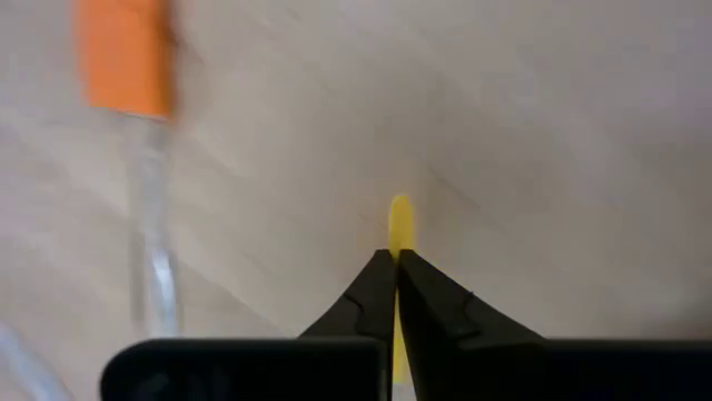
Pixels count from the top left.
Q1. Which object, the surface at <343, 329> or the surface at <442, 195>, has more distance to the camera?
A1. surface at <442, 195>

Q2. What's the depth to the surface at <398, 121> in cm? Leave out the unit.
A2. 12.7

Q3. Please determine how far apart the surface at <398, 121> and the surface at <343, 329> are. (in cm) Leave out the unit.
A3. 8.4

Q4. Is the separation between the surface at <437, 223> and the camera under 6.9 centimeters?
A4. no

Q5. Estimate the camera's range to the surface at <611, 265>. (in cm) Leave out the unit.
A5. 13.2

Q6. Work out which of the surface at <253, 157> and the surface at <496, 43> is closer to the camera.
A6. surface at <496, 43>

